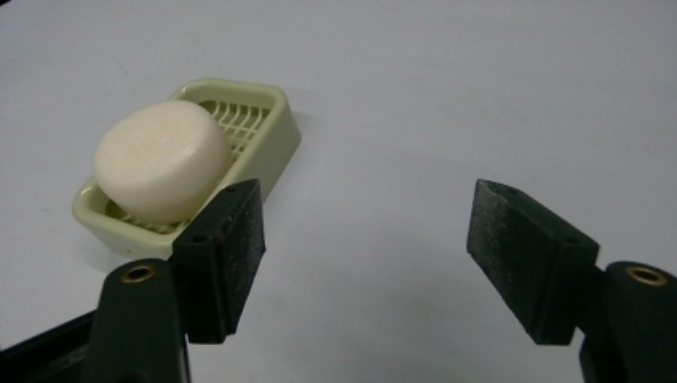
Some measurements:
Is it the case that the point at 114,289 is closer to the camera than the soap at 160,157? (Y/N)
Y
Please tell me the depth of the point at 607,217 as seen from the camera.
Close to 17.2 cm.
Depth reading at the point at 214,90?
23.3 cm from the camera.
